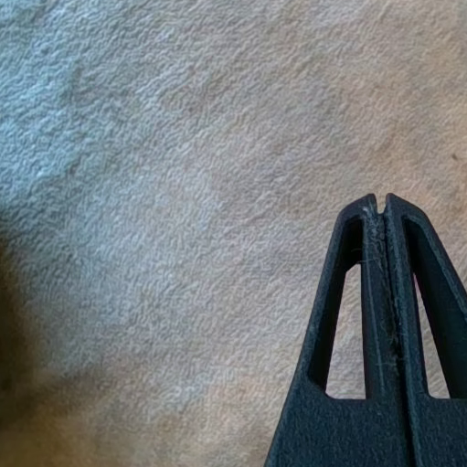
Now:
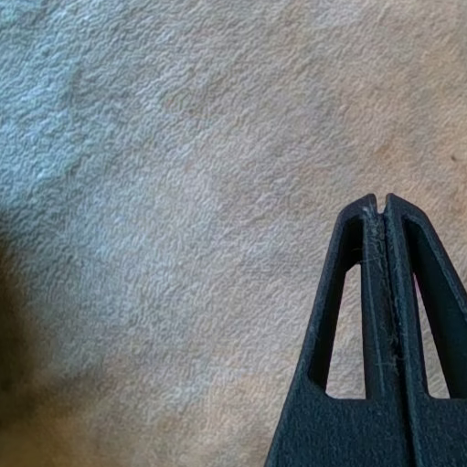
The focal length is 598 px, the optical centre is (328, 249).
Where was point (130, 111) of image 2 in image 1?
[129, 109]
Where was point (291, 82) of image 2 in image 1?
[291, 80]
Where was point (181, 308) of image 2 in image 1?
[181, 307]
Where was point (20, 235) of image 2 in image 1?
[19, 234]
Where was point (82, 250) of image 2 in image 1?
[82, 249]
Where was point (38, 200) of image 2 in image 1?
[38, 199]
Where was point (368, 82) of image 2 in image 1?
[369, 80]
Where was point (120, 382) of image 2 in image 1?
[119, 381]
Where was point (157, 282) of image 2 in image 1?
[157, 281]
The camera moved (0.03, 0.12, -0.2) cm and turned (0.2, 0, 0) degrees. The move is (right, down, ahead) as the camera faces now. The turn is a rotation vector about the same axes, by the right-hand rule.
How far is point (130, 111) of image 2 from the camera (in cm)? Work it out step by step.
Same point in image 1: (129, 109)
Lens distortion: small
Corrected for the turn = (129, 109) rotated by (-0.2, 0, 0) degrees = (129, 111)
Parallax in x = 129 - 130 = -1 px, too small to triangulate
Depth by eye ≈ 63.2 cm
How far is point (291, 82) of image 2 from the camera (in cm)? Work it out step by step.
Same point in image 1: (291, 80)
Lens distortion: small
Corrected for the turn = (291, 80) rotated by (-0.2, 0, 0) degrees = (291, 82)
Parallax in x = 291 - 291 = 0 px, too small to triangulate
Depth by eye ≈ 63.4 cm
